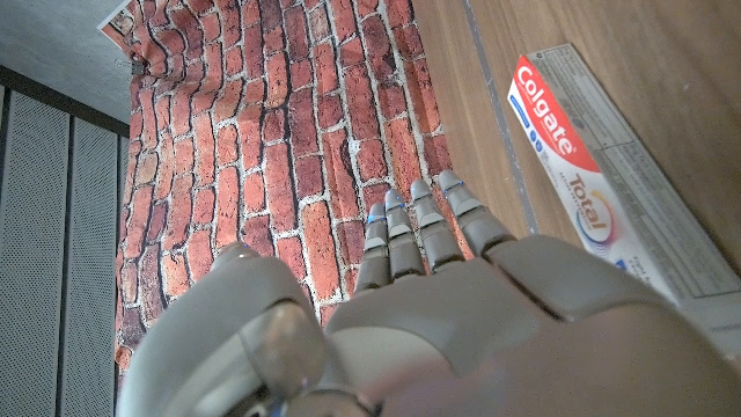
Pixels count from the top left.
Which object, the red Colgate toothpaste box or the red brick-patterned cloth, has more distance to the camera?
the red brick-patterned cloth
